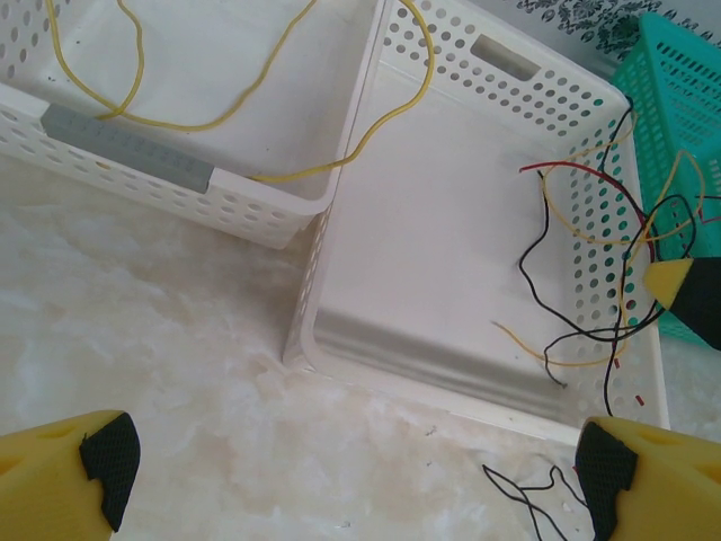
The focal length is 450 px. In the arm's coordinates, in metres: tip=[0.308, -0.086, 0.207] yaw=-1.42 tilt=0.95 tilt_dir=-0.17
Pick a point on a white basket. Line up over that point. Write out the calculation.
White basket: at (208, 47)
Where the gripper would land: (220, 458)
Gap right in the image ≈ -0.051 m
Gap up in the image ≈ 0.304 m
Image right, in the arm's axes = (cos(yaw), sin(yaw)) = (cos(-1.42), sin(-1.42)) = (0.150, -0.989)
Image up, in the arm's axes = (-sin(yaw), cos(yaw)) = (0.989, 0.150)
Move = gap right × image right + gap up × image up = -0.051 × (0.150, -0.989) + 0.304 × (0.989, 0.150) = (0.293, 0.096) m
New position = tip + move = (0.308, -0.086) + (0.293, 0.096) = (0.601, 0.010) m
Distance to move = √(0.293² + 0.096²) = 0.308 m
Lined up to begin with (within 0.02 m)? 0.308 ≥ 0.02, so no
